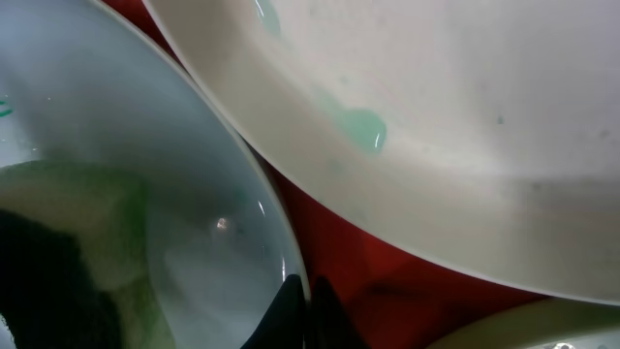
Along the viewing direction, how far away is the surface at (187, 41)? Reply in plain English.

The camera is 63 mm from the surface at (187, 41).

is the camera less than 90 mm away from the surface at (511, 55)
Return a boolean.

True

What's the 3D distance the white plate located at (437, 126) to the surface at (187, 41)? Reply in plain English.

It comes to 59 mm.

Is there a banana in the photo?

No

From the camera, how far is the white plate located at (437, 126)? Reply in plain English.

About 76 mm from the camera.

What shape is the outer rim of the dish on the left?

Curved, like part of a circle

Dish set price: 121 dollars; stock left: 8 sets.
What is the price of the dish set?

121 dollars

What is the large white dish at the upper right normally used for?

Holding or serving food

